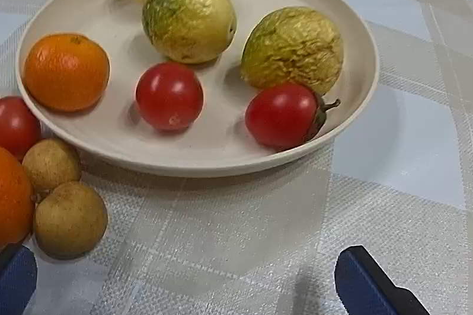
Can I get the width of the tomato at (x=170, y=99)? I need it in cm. Roughly 2.9 cm.
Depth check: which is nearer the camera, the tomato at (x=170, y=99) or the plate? The tomato.
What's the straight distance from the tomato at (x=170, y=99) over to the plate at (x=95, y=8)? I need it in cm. Roughly 12.6 cm.
